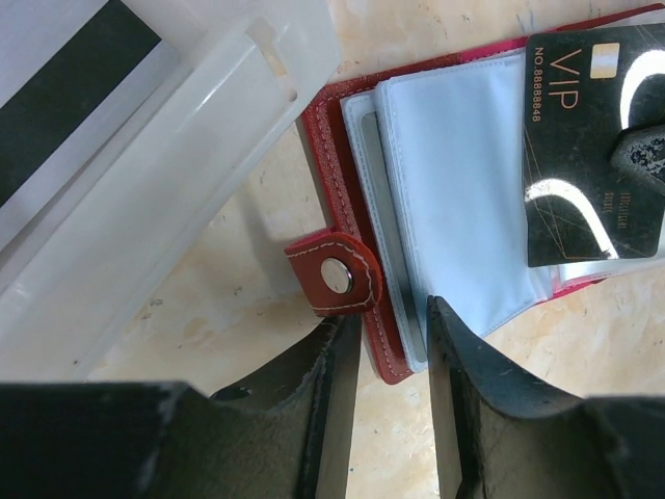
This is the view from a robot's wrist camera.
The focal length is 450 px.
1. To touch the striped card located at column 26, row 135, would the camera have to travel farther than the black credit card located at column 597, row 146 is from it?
no
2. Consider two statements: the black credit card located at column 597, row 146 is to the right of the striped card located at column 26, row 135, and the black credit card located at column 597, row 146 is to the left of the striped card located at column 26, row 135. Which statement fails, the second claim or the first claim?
the second claim
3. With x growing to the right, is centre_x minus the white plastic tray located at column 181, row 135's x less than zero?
no
